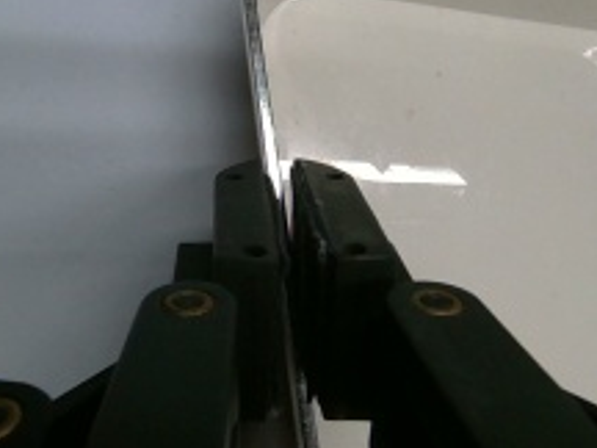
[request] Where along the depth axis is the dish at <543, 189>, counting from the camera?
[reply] 149 millimeters, roughly.
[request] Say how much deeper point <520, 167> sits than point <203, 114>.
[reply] Something like 32 millimeters.
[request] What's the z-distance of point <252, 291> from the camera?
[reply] Estimated at 78 millimeters.
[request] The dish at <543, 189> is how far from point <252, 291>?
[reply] Somewhere around 97 millimeters.
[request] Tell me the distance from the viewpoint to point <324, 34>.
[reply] It's about 130 millimeters away.
